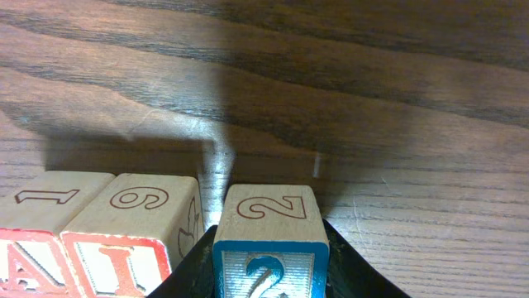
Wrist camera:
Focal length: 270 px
Prompt: Sideways distance, fingertips to the block at (270, 244), in cm? Format: JSON Use signs: + is right.
Response: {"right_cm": 0.3}

Prompt: distance from fingertips to the cube at (131, 236), in cm? Format: JSON
Response: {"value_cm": 4.4}

Prompt: Looking through the wrist camera, do I go up or down to face the block at (270, 244) head-on? Format: JSON
Response: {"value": "up"}

